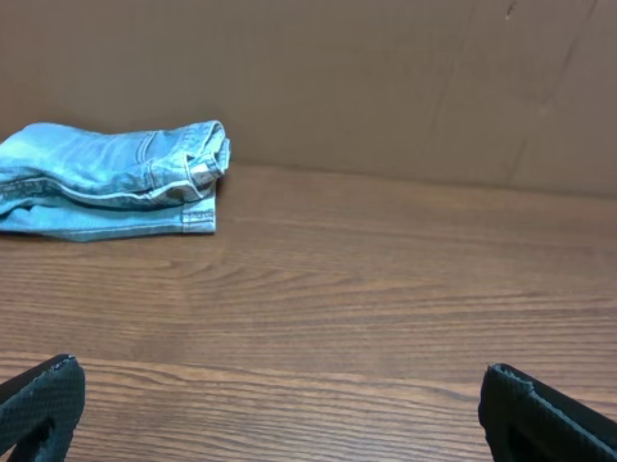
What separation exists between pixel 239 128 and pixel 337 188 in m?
0.162

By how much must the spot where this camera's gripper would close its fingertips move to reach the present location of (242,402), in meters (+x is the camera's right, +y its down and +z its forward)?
(-0.039, 0.081, 0.183)

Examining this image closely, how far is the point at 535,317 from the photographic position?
1.307 feet

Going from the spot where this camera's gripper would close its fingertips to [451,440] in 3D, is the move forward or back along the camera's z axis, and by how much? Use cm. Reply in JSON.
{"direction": "forward", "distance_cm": 18.1}

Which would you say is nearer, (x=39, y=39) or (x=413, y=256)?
(x=413, y=256)

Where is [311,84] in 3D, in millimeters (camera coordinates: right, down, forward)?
(4, -195, 554)

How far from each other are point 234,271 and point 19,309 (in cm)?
17.9

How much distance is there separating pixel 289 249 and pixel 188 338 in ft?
0.511

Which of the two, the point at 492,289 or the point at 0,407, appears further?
the point at 492,289

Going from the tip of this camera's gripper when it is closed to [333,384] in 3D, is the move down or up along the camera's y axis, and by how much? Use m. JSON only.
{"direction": "down", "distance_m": 0.077}

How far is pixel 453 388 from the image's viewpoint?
0.313 meters

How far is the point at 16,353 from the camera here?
0.283 m

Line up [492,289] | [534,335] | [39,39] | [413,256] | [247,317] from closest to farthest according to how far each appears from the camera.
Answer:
[247,317] < [534,335] < [492,289] < [413,256] < [39,39]

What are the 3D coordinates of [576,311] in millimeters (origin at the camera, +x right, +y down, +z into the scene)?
(259, 78, 415)

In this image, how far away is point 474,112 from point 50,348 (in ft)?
1.863

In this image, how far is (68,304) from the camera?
33.0 cm

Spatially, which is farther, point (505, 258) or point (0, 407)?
point (505, 258)

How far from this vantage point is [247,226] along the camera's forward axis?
47.0cm

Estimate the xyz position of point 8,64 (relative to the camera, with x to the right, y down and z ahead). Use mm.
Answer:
(-396, -220, 526)

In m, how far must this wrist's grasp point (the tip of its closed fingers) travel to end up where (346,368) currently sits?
0.234

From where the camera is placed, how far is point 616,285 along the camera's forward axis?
1.526 ft

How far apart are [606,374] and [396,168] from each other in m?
0.372

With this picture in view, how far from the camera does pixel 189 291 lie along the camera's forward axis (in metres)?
0.364

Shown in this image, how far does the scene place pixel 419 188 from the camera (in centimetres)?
62.2

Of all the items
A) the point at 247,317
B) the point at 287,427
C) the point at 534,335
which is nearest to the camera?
the point at 287,427

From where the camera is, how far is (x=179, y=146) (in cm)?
47.7

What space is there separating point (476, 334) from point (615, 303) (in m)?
0.178
